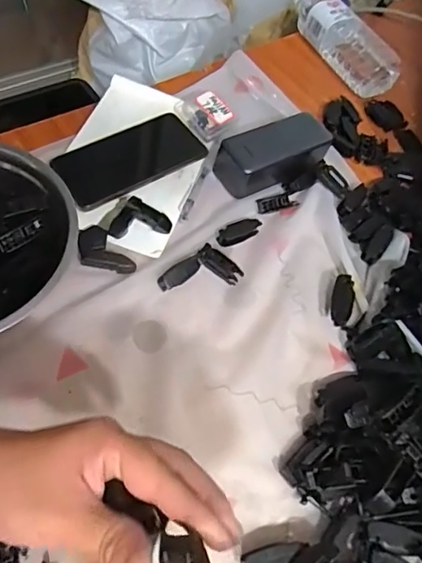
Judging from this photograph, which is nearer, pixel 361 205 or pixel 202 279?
pixel 202 279

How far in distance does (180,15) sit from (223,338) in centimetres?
88.4

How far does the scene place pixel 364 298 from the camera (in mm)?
515

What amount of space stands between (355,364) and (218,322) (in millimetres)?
128

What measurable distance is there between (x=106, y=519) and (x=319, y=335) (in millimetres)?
298

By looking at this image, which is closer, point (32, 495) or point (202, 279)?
point (32, 495)

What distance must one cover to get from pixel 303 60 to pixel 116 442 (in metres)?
0.613

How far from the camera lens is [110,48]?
3.630 ft

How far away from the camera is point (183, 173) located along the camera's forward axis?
54.0 centimetres

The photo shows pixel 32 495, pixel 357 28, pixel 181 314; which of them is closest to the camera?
pixel 32 495

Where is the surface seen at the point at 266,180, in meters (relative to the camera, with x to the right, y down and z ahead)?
(0.060, -0.119, 0.553)

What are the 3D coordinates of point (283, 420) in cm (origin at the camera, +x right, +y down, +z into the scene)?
(5.8, 11.2, 44.6)

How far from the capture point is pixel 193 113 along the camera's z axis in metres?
0.580

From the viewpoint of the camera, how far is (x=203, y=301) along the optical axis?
0.478 metres

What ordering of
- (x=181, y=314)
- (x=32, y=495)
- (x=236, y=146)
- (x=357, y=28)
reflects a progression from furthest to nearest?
(x=357, y=28) → (x=236, y=146) → (x=181, y=314) → (x=32, y=495)

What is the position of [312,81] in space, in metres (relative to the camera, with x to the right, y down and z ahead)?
(0.138, -0.282, 0.667)

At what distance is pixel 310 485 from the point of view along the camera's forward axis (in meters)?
0.408

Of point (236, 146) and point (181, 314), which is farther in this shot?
point (236, 146)

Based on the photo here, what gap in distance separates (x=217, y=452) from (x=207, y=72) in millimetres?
464

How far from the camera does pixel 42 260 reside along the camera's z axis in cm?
40.4

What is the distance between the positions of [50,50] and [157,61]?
1.843 feet

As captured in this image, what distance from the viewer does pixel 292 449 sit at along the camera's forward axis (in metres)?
0.438

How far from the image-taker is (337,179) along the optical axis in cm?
56.0
